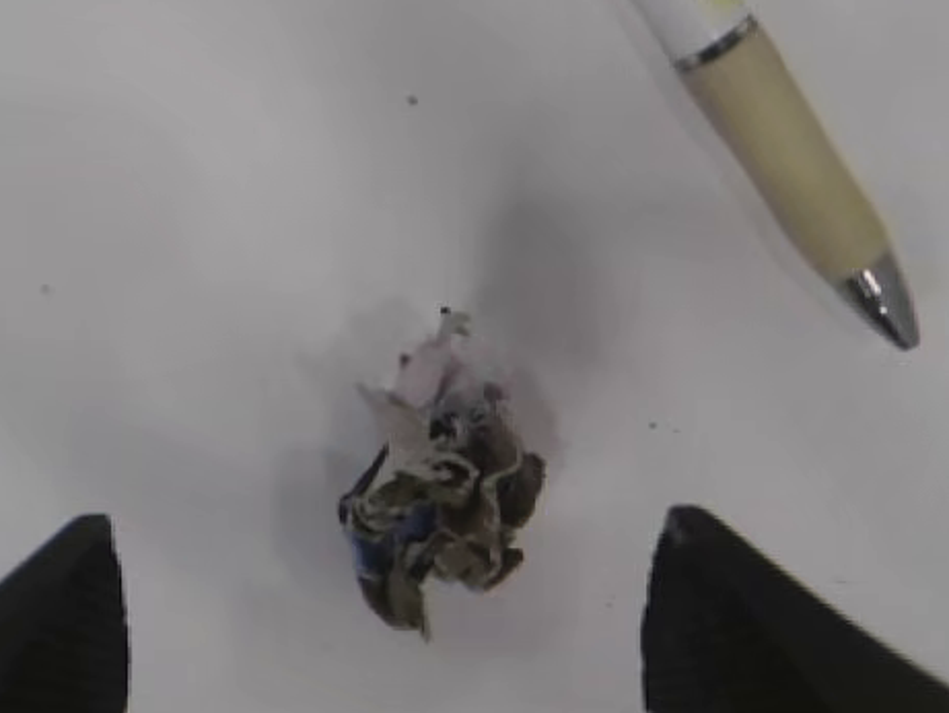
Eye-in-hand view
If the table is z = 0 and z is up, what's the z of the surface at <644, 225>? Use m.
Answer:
roughly 0.000 m
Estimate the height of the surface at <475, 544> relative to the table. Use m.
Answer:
roughly 0.024 m
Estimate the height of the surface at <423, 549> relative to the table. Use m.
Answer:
roughly 0.019 m
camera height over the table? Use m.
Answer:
roughly 0.152 m
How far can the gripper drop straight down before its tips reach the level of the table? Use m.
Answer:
roughly 0.043 m
